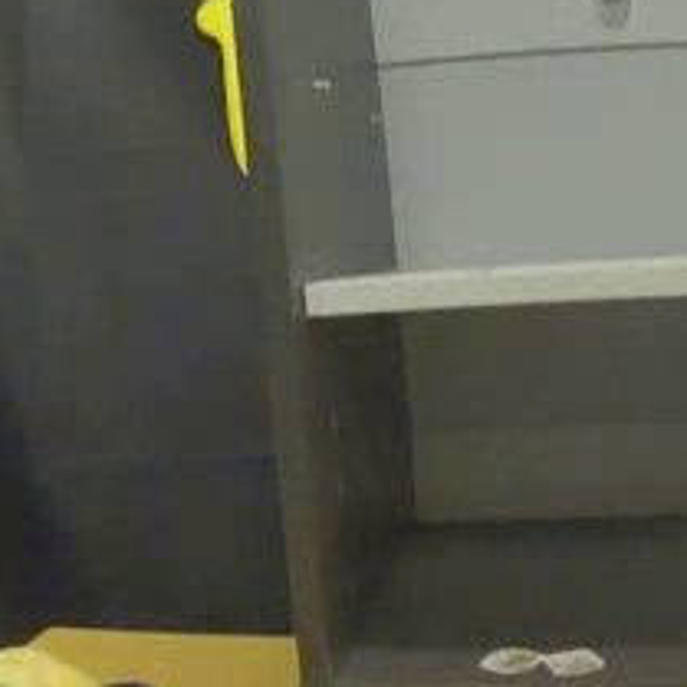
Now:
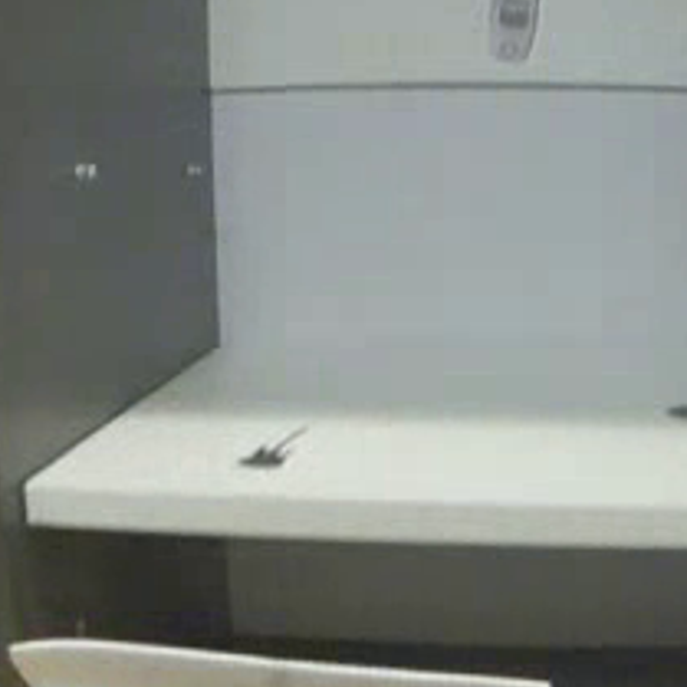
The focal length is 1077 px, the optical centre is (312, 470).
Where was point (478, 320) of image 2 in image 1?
[610, 232]
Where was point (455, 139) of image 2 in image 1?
[577, 92]
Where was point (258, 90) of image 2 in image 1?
[415, 63]
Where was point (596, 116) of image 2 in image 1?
[685, 67]
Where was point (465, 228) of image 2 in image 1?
[592, 160]
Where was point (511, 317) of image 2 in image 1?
[636, 228]
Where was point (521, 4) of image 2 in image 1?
out of view
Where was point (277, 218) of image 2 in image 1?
[442, 161]
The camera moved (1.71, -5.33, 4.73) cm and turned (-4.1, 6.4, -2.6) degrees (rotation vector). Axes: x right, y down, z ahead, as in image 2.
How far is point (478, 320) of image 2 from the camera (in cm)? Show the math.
In image 1: (610, 232)
Lens distortion: too large to triangulate
Estimated depth ≈ 23.3 cm
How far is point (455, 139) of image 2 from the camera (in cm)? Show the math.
In image 1: (577, 92)
Lens distortion: too large to triangulate
Estimated depth ≈ 22.3 cm
